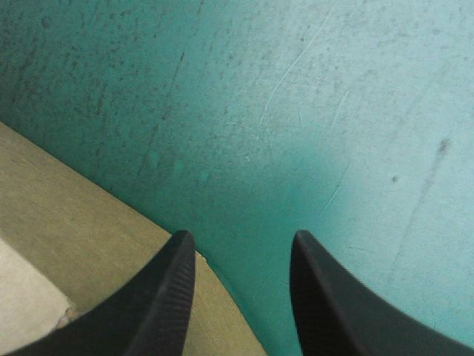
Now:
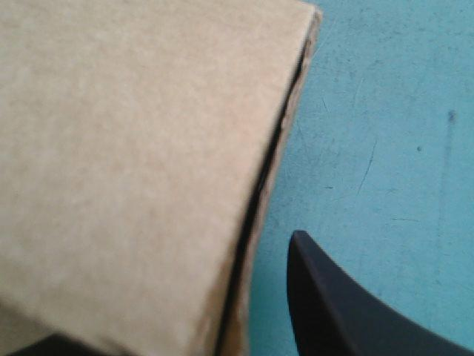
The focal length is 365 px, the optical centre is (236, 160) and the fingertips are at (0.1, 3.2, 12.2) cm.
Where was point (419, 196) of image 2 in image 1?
[382, 229]
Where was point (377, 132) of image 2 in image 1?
[351, 156]
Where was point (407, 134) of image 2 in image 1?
[386, 161]
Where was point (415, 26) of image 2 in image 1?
[428, 26]
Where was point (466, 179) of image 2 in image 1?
[441, 218]
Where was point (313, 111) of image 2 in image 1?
[286, 126]
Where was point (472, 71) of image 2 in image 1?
out of view
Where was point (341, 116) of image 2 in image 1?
[316, 135]
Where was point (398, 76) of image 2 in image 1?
[391, 92]
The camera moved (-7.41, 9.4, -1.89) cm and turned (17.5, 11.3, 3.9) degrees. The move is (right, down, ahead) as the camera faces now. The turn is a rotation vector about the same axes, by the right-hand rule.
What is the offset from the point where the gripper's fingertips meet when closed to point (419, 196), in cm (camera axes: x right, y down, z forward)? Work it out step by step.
Same point in image 1: (382, 229)
Lens distortion: small
Corrected for the turn = (382, 229) rotated by (-17.5, -11.3, -3.9) degrees = (322, 339)
Disparity in y = 339 − 196 = 143 px
Pixels from centre = 339 − 160 = 179 px
Depth = (focal length × move down − pixels from centre × move ahead) ÷ disparity = (365 × 9.4 − 179 × (-1.89)) ÷ 143 = (3431 − (-338.31)) ÷ 143 = 3769.31 ÷ 143 = 26.4 cm
Right of the camera = (x − centre x) × depth ÷ focal length = (419 − 236) × 26.4 ÷ 365 = 13.2 cm
Down from the camera = (y − centre y) × depth ÷ focal length = (196 − 160) × 26.4 ÷ 365 = 2.6 cm
From the fingertips = (right, down, depth) − fingertips = (13.2, 2.6, 26.4) − (0.1, 3.2, 12.2) = (13.1, -0.6, 14.2) cm
If I closed now, would that point be between the fingertips? no
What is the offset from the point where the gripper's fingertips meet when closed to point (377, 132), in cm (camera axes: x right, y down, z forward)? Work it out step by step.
Same point in image 1: (351, 156)
Lens distortion: small
Corrected for the turn = (351, 156) rotated by (-17.5, -11.3, -3.9) degrees = (281, 263)
Disparity in y = 263 − 132 = 131 px
Pixels from centre = 263 − 160 = 103 px
Depth = (focal length × move down − pixels from centre × move ahead) ÷ disparity = (365 × 9.4 − 103 × (-1.89)) ÷ 131 = (3431 − (-194.67)) ÷ 131 = 3625.67 ÷ 131 = 27.7 cm
Right of the camera = (x − centre x) × depth ÷ focal length = (377 − 236) × 27.7 ÷ 365 = 10.7 cm
Down from the camera = (y − centre y) × depth ÷ focal length = (132 − 160) × 27.7 ÷ 365 = -2.1 cm
From the fingertips = (right, down, depth) − fingertips = (10.7, -2.1, 27.7) − (0.1, 3.2, 12.2) = (10.6, -5.3, 15.5) cm
If I closed now, would that point be between the fingertips? no
